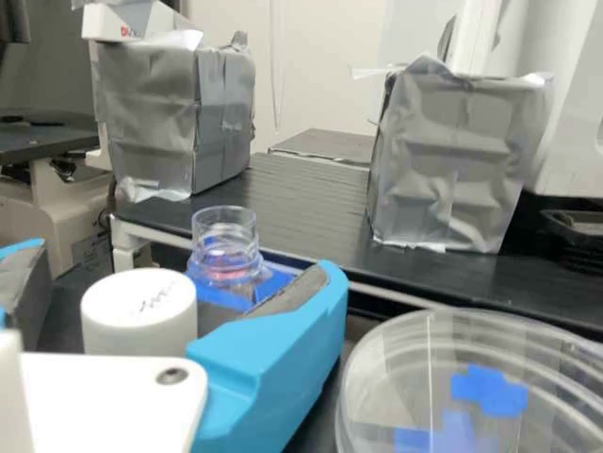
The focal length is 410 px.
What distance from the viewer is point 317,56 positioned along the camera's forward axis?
39.80 inches

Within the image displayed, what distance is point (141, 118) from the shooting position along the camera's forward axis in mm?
330

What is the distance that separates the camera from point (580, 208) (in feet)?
0.981

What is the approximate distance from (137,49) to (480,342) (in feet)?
0.997

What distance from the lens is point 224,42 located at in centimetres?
107.5

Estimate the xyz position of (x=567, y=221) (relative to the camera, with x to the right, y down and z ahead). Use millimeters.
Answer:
(170, -3, 269)

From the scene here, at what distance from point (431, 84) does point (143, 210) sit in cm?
21.4

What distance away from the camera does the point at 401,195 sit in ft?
0.908

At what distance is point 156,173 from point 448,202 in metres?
0.231

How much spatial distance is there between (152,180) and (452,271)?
24.8cm

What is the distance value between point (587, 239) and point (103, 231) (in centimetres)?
41.6

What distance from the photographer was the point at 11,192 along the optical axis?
1.301 ft

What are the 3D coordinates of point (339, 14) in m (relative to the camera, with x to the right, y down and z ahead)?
(0.080, -0.493, 0.966)

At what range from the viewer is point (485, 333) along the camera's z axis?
155 millimetres

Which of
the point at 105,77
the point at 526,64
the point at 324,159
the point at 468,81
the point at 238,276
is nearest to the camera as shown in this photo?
the point at 238,276

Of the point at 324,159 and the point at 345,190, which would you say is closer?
the point at 345,190

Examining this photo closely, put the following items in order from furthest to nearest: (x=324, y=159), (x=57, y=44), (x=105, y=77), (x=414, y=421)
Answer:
1. (x=57, y=44)
2. (x=324, y=159)
3. (x=105, y=77)
4. (x=414, y=421)

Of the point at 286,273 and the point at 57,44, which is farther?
the point at 57,44

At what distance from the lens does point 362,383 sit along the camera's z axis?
12.7 cm

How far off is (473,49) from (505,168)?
76 millimetres

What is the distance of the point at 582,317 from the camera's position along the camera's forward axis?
0.217 meters

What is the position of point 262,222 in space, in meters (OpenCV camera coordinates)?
(-0.032, -0.003, 0.305)

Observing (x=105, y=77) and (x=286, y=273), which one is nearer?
(x=286, y=273)
